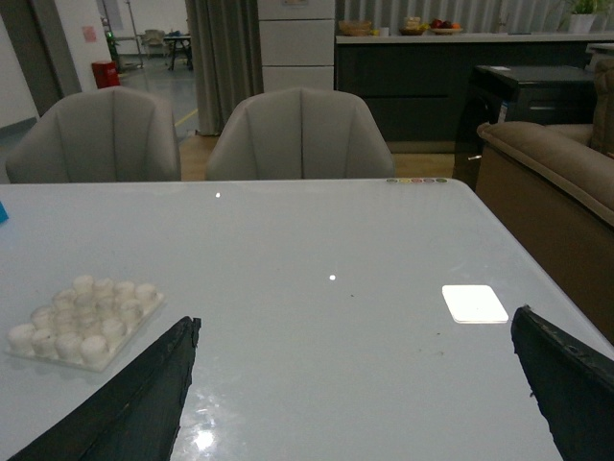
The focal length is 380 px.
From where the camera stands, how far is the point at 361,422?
0.362m

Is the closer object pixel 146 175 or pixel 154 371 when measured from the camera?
pixel 154 371

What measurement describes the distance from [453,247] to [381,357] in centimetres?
28.8

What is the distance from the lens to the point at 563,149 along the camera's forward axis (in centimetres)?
119.6

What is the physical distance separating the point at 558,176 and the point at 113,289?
4.030 ft

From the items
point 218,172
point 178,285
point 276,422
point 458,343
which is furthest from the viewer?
point 218,172

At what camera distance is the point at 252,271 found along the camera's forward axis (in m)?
0.581

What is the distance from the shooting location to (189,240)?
666 mm

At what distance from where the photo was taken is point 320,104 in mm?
1001

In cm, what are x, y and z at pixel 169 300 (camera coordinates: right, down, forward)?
(-18.8, 8.8, 52.0)

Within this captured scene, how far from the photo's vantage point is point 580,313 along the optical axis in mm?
490

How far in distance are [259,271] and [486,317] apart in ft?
1.053

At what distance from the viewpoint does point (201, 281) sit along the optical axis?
0.556 metres

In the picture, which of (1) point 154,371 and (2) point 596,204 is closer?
(1) point 154,371

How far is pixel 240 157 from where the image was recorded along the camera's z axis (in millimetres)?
969

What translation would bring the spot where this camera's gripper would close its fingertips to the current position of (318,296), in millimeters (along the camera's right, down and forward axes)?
(7, 62, 429)

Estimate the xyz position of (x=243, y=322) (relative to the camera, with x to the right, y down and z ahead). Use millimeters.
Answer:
(-81, 110, 482)

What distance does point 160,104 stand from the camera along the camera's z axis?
1014mm

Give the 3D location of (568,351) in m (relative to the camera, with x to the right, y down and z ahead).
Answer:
(0.055, 0.024, 0.079)

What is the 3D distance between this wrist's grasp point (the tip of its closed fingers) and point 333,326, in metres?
0.388

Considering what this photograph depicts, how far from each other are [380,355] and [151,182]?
701 mm

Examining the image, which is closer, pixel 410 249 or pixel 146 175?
pixel 410 249

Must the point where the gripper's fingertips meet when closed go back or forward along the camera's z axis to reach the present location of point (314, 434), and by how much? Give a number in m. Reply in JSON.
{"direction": "forward", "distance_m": 0.251}

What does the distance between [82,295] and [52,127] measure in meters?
0.776

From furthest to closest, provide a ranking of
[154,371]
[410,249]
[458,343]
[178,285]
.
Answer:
1. [410,249]
2. [178,285]
3. [458,343]
4. [154,371]

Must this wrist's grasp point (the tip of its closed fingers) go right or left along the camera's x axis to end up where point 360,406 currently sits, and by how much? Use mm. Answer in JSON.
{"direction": "right", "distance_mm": 44}

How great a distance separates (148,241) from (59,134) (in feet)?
1.998
